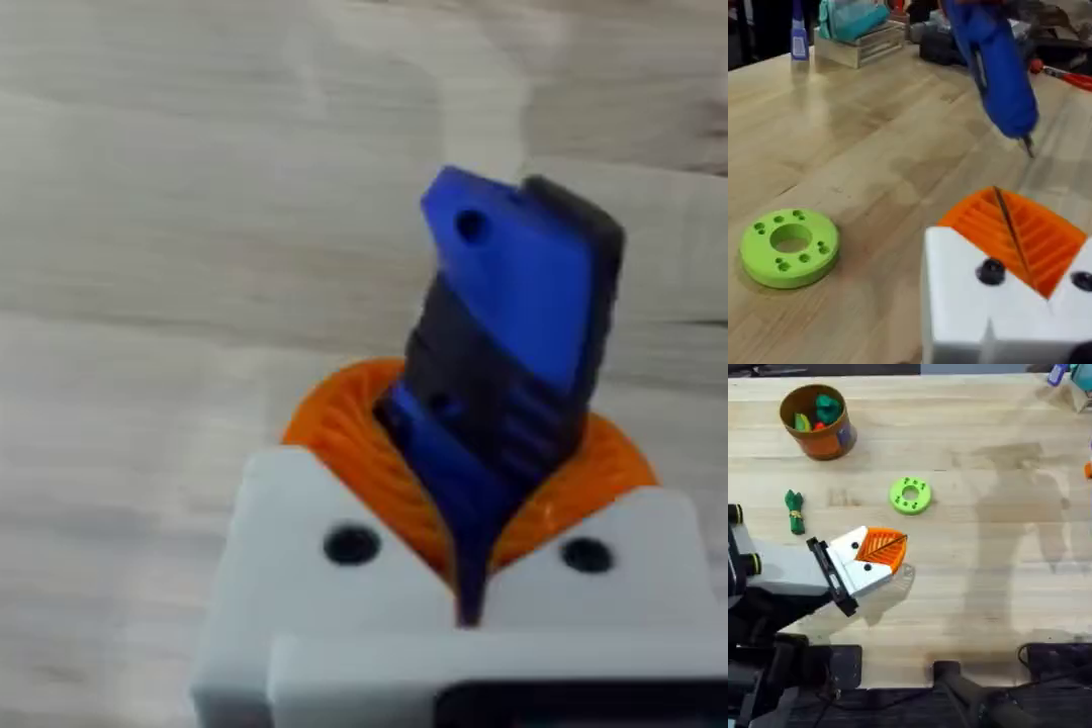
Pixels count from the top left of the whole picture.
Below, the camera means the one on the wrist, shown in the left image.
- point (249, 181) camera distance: 30.0 centimeters
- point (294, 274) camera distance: 31.1 centimeters
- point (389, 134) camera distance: 28.6 centimeters
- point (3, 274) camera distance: 32.7 centimeters
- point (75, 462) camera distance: 35.7 centimeters
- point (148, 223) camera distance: 31.1 centimeters
